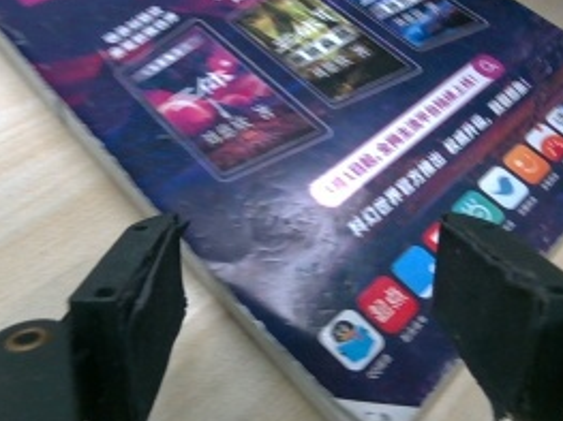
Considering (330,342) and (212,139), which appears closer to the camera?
(330,342)

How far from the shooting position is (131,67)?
6.22 inches

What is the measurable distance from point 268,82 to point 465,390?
0.372 ft

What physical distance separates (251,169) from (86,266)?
5.5 cm

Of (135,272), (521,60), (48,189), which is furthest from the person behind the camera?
(521,60)

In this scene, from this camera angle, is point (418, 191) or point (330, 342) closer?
point (330, 342)

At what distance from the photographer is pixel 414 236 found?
0.447 feet

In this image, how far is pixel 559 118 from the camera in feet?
0.56

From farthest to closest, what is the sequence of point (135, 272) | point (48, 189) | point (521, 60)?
1. point (521, 60)
2. point (48, 189)
3. point (135, 272)

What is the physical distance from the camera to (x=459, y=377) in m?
0.13

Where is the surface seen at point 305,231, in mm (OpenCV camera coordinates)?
(7, 6, 134)

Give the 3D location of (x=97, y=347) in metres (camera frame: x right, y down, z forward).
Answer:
(-0.026, 0.019, 0.065)

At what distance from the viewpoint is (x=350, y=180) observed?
144 millimetres

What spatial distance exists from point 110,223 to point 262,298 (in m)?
0.05

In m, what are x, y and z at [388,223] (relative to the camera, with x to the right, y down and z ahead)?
(0.031, 0.004, 0.138)

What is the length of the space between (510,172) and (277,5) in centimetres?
10.7

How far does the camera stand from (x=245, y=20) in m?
0.18

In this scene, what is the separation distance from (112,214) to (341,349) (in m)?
0.08

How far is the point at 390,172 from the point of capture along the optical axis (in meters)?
0.15

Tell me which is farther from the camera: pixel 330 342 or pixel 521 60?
pixel 521 60

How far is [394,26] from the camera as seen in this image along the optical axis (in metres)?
0.18

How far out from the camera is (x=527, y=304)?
0.220 ft

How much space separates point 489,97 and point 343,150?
6.4 cm
